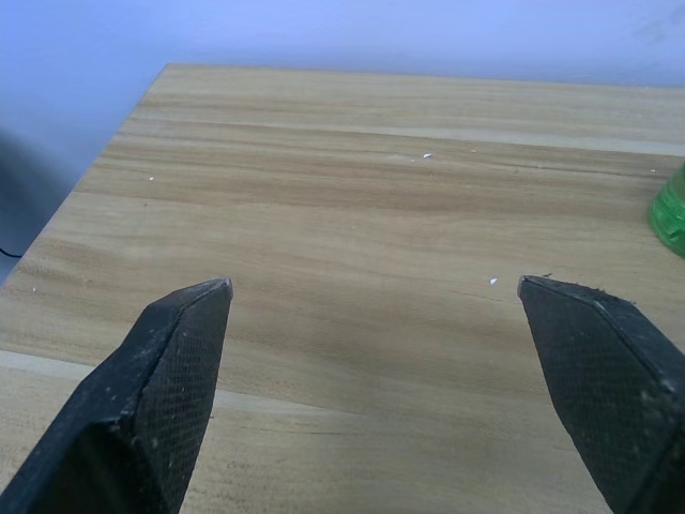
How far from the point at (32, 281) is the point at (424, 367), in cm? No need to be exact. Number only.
20

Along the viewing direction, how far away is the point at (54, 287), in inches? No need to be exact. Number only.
8

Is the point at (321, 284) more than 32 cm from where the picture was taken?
no

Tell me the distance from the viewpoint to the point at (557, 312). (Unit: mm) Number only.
86

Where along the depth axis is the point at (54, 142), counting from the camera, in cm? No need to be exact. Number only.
43

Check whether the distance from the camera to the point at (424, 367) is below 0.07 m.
no

